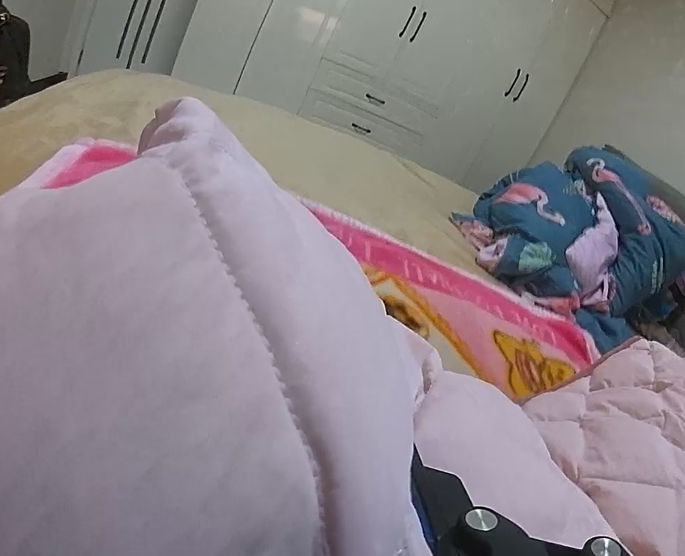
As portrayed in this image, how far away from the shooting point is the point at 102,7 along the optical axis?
2274mm

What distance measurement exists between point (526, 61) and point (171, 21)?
240.0 cm

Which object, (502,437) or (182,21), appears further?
(182,21)

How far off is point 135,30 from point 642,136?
3315 mm

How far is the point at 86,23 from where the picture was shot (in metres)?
2.300

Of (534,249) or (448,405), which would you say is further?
(534,249)

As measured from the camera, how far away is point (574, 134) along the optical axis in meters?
2.450

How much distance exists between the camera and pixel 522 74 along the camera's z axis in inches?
96.38

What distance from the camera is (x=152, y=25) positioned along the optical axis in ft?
8.045

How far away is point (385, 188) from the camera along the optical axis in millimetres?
1197

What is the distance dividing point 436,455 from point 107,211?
0.408 feet

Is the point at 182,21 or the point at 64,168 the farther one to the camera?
the point at 182,21

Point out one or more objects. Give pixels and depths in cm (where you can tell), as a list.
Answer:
- pink jacket [665, 437]
- bed [96, 102]: 84.7 cm

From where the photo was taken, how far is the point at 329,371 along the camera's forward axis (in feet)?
0.195

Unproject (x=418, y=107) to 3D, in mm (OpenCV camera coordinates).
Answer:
(486, -1090, 2532)

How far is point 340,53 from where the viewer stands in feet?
7.490

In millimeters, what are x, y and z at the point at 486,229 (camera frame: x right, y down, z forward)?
(398, -140, 1135)
